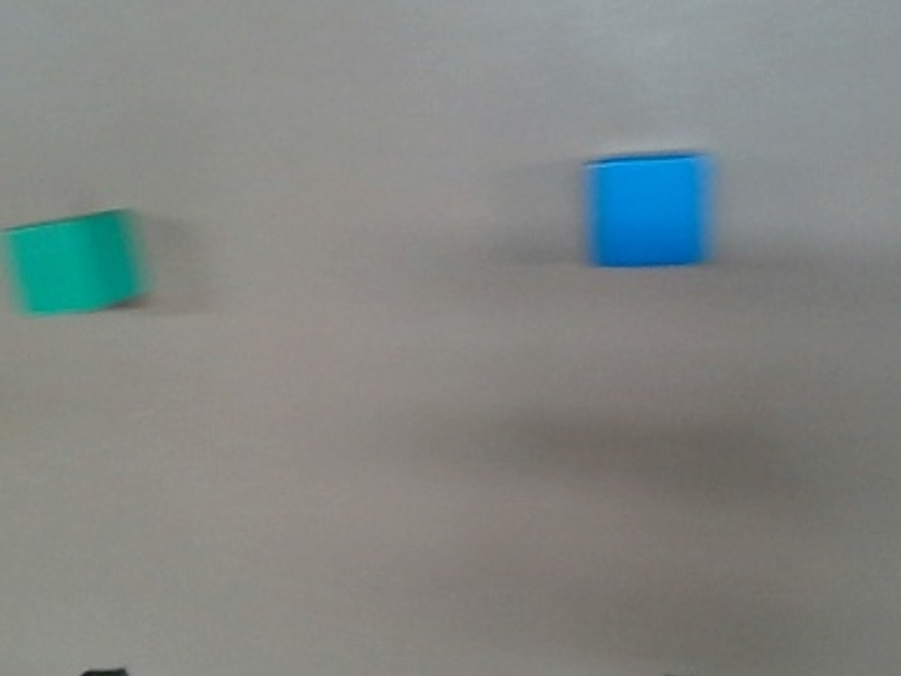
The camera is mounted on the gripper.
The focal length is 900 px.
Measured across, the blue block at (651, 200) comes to 2.1 in.
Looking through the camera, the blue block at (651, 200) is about 16.3 in away.
